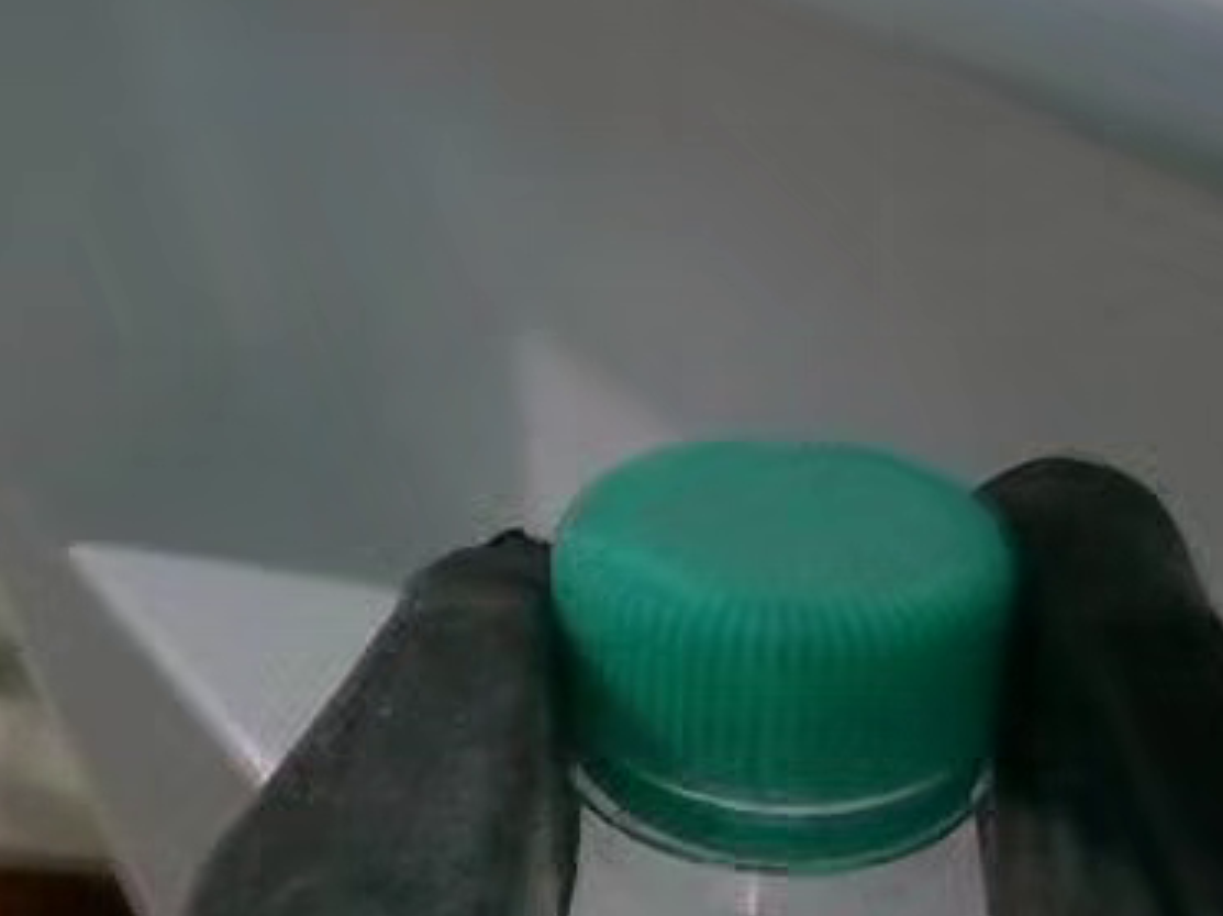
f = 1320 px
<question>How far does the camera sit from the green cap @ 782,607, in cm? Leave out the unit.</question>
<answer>7.5</answer>
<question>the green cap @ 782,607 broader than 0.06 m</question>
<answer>no</answer>
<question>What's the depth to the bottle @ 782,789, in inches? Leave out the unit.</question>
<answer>3.1</answer>
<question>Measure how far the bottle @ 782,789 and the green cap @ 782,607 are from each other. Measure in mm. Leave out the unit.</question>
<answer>11</answer>
